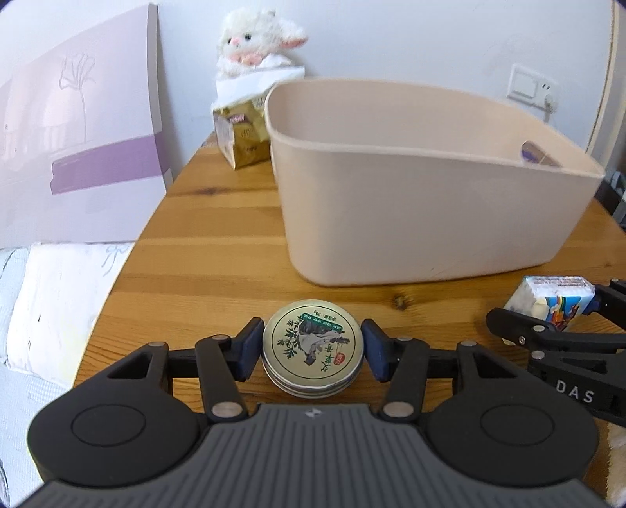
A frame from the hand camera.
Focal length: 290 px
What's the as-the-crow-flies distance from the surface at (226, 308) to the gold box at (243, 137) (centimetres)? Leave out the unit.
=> 22.7
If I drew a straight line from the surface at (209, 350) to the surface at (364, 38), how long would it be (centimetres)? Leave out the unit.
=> 60.2
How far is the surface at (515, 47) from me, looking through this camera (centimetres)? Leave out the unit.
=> 41.8
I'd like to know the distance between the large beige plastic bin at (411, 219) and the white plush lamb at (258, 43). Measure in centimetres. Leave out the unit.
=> 41.6
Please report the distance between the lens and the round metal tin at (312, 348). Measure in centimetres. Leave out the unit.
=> 13.0
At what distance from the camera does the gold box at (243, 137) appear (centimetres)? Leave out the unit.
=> 33.7
